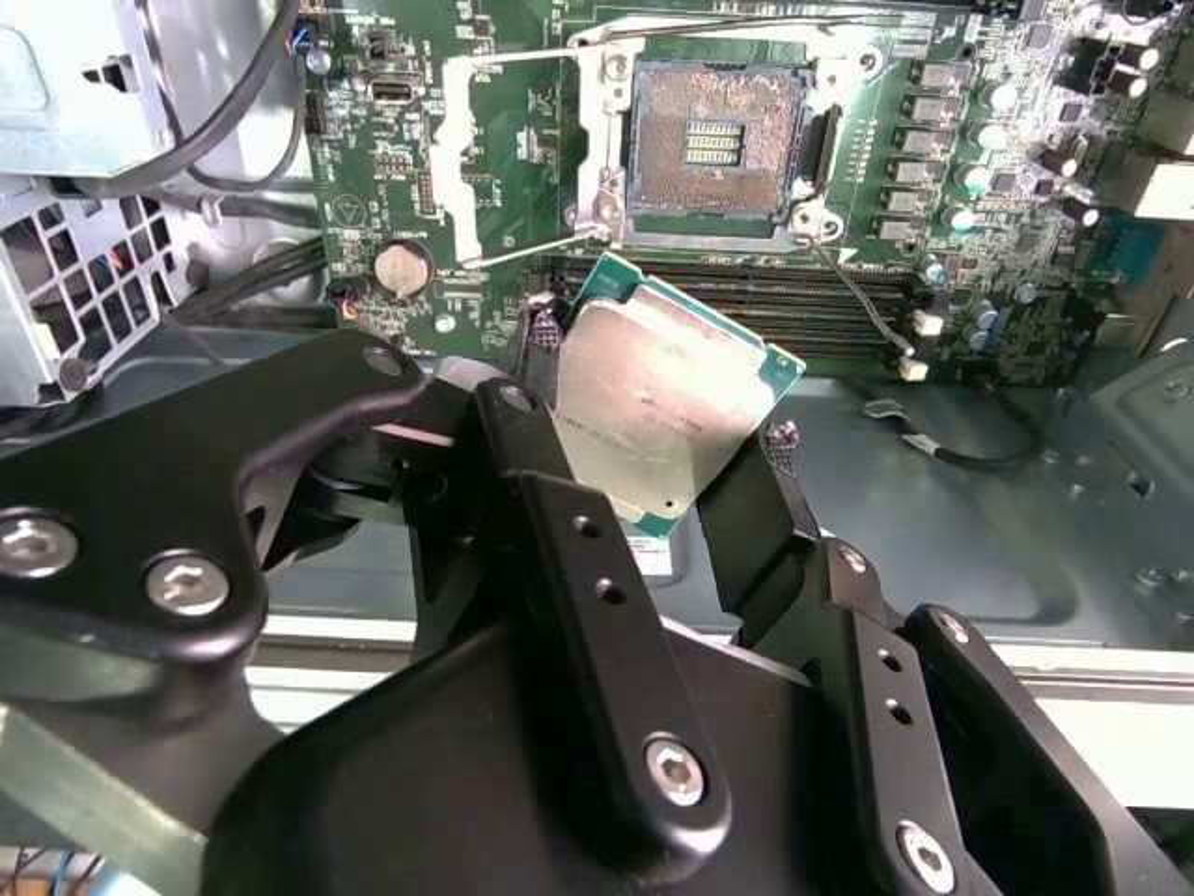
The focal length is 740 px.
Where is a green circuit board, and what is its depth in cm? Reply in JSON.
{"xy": [959, 204], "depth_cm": 26.6}
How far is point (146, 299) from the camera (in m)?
0.273
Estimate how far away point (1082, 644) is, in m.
0.200
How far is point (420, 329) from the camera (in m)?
0.301
